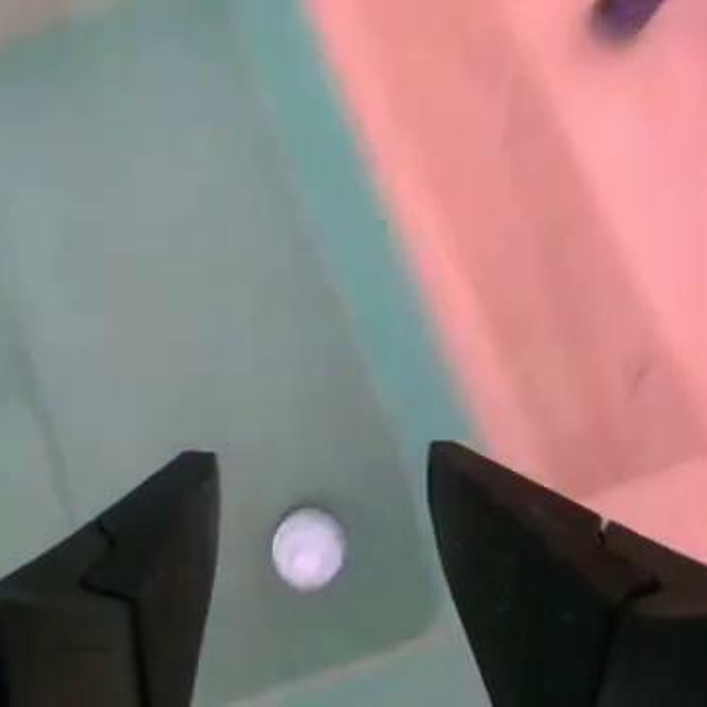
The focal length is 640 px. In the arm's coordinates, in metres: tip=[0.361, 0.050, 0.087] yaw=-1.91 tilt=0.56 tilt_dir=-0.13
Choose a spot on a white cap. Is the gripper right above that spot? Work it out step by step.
White cap: pixel (307, 546)
Going straight down, the gripper lands at: (337, 469)
Offset right in the image ≈ -0.007 m
Offset up in the image ≈ -0.019 m
Image right, in the arm's axes = (cos(yaw), sin(yaw)) = (cos(-1.91), sin(-1.91)) = (-0.333, -0.943)
Image up, in the arm's axes = (-sin(yaw), cos(yaw)) = (0.943, -0.333)
Move = offset right * image right + offset up * image up = -0.007 * (-0.333, -0.943) + (-0.019) * (0.943, -0.333) = (-0.016, 0.013) m
Target = tip + move = (0.361, 0.050) + (-0.016, 0.013) = (0.345, 0.063) m
Distance to move = sqrt((-0.016)^2 + 0.013^2) = 0.021 m
Lined up (within 0.02 m)? 0.021 >= 0.02, so no
